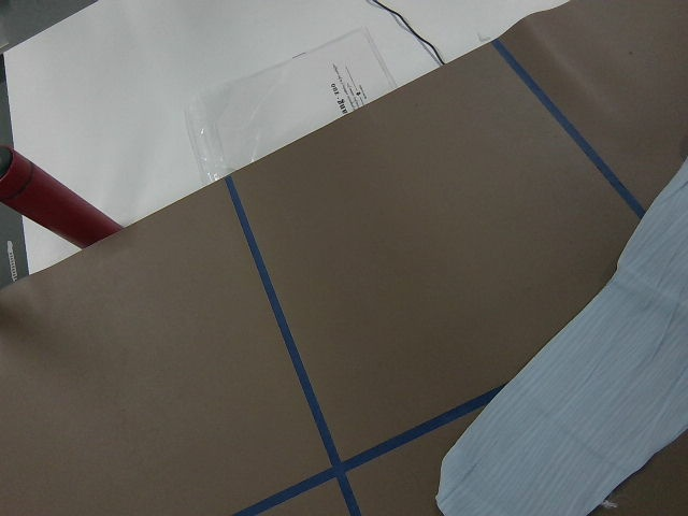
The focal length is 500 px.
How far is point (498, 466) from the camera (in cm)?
46.9
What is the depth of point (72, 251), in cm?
79.6
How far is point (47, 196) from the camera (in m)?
0.61
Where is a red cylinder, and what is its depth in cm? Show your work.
Pixel: (32, 192)
Endpoints: (38, 222), (63, 186)
Size in pixels = √((63 − 38)² + (222 − 186)²) = 44 px
True size ≈ 5.5 cm
Depth = focal length × true size / size in pixels = 500 × 5.5 / 44 = 62.5 cm
